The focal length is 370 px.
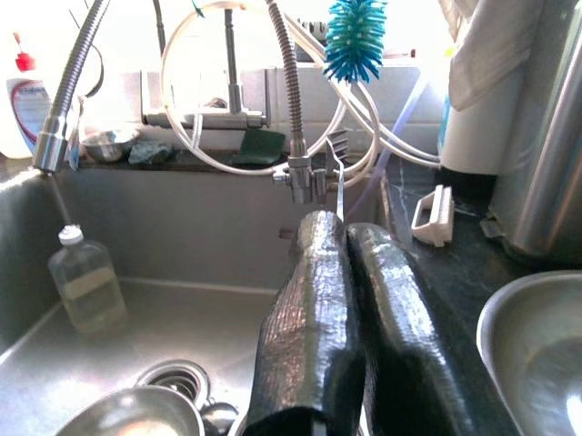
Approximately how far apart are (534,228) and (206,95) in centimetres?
44.3

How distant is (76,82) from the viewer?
33.7cm

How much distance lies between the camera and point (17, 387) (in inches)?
19.52

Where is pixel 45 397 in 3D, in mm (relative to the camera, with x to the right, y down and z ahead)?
(-335, 238, 484)

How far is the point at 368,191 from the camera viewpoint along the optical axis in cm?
48.2

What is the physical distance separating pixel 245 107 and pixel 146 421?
0.427 m

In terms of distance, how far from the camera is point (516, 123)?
1.128ft

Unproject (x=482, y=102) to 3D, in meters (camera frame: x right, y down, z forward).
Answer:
(0.184, -0.115, 0.358)

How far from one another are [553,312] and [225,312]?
475 millimetres

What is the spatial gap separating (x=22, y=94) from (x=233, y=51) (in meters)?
0.328

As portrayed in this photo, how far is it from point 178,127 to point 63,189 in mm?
246

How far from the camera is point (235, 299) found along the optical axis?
2.061 ft

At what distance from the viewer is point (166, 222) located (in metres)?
0.602

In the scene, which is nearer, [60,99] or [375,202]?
[60,99]

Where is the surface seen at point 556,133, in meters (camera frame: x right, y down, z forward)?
(0.193, -0.063, 0.270)

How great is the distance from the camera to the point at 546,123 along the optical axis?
283 mm

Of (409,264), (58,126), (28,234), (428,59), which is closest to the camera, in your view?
(409,264)

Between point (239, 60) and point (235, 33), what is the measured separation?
0.112 ft

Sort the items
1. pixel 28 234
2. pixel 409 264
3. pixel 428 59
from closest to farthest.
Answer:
pixel 409 264, pixel 428 59, pixel 28 234

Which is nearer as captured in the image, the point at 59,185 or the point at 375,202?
the point at 375,202

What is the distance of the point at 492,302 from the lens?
221 millimetres

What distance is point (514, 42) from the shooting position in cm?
32.3

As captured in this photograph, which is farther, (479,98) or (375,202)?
(375,202)
